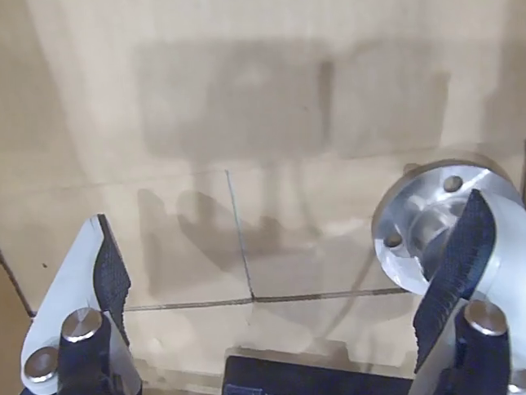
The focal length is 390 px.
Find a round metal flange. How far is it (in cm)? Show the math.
Position in the image: (413, 219)
Edge pixels: (380, 264), (488, 168)
Size in the image = √((488 − 380)² + (264 − 168)²) = 144 px
Physical size ≈ 5.6 cm
Distance = focal length × physical size / size in the image = 390 × 5.6 / 144 = 15.2 cm
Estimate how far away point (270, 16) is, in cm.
12.9
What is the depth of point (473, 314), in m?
0.076
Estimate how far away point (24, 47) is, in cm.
13.5
